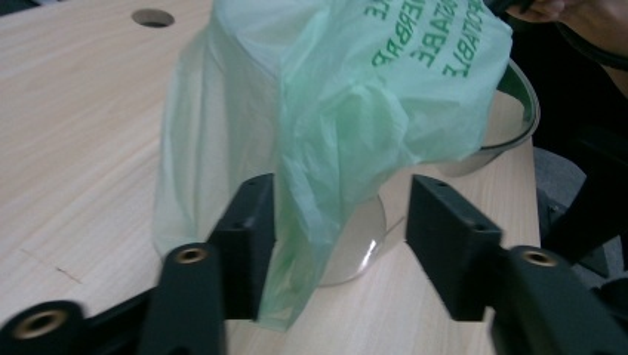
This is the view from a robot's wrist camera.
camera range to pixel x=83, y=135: 269 millimetres.
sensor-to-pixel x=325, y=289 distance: 237 millimetres.
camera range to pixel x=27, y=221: 214 millimetres.
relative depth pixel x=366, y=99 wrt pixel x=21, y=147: -153 millimetres.
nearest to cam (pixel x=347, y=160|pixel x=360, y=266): Pixel x=347, y=160.
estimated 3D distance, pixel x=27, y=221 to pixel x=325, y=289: 209 millimetres.
